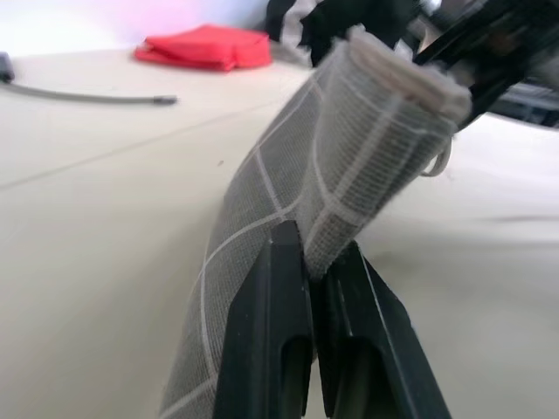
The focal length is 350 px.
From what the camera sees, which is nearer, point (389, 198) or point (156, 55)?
point (389, 198)

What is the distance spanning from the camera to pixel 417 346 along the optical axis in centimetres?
5.9

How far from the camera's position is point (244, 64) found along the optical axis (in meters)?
0.632

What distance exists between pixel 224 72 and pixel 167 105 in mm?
226

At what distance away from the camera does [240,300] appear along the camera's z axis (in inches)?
2.44

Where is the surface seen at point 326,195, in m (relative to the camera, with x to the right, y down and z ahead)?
(0.010, -0.003, 0.063)

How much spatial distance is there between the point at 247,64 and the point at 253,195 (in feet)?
1.943

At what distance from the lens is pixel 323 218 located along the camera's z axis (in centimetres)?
6.4

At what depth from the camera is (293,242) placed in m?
0.069

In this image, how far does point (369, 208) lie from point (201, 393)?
57mm

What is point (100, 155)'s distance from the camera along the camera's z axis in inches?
11.56

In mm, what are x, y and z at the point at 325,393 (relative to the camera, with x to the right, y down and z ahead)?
(10, 35, 66)

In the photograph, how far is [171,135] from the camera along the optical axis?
34.6 centimetres

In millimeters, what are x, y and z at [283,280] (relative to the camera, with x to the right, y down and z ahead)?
(2, 12, 61)

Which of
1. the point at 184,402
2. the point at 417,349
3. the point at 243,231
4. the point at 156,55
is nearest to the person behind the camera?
the point at 417,349

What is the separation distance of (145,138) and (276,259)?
30.7cm

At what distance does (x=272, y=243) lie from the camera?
2.69 inches

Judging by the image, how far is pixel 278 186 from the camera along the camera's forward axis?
11.1 centimetres

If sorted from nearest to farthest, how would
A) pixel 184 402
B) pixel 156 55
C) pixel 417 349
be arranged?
pixel 417 349 < pixel 184 402 < pixel 156 55

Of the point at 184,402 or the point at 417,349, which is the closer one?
the point at 417,349

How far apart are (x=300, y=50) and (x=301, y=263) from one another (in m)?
0.905

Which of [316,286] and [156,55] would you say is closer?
[316,286]
